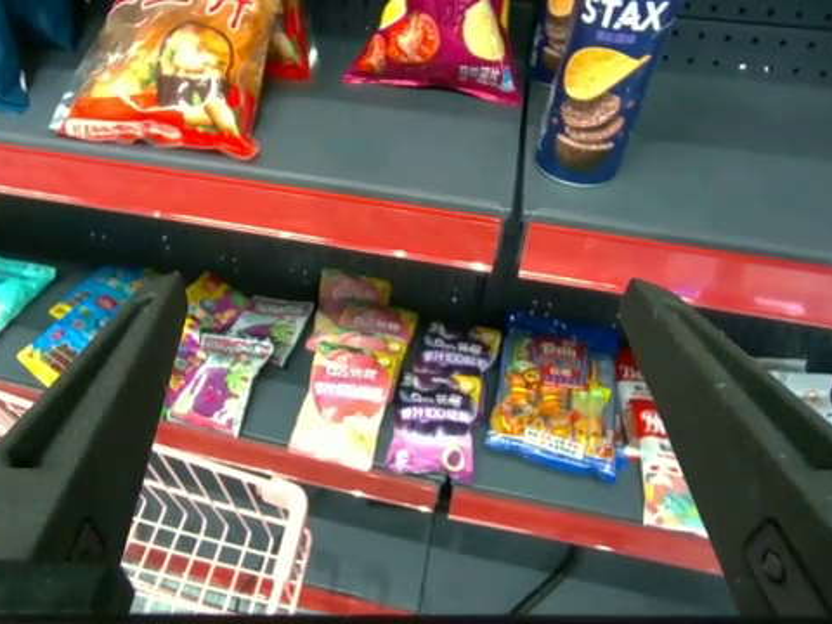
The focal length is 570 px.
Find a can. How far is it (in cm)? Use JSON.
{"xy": [617, 26], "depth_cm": 36.0}
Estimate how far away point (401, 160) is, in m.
0.454
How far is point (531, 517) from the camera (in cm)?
70.3
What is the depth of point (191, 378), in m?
0.773
